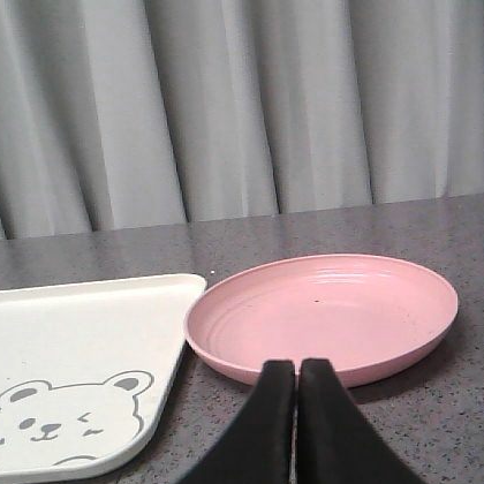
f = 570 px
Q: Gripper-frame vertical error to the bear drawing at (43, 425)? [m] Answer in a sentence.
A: The up/down offset of the bear drawing at (43, 425) from the tool axis, in the gripper frame, is 0.150 m down.
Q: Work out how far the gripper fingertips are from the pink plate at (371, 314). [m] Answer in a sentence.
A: The separation between the fingertips and the pink plate at (371, 314) measures 0.334 m.
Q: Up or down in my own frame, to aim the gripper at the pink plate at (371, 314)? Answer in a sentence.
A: For pointing at the pink plate at (371, 314), the required vertical shift in the gripper frame is down.
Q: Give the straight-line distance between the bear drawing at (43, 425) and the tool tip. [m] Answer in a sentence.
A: Measured at the fingertips, my distance to the bear drawing at (43, 425) is 0.288 m.
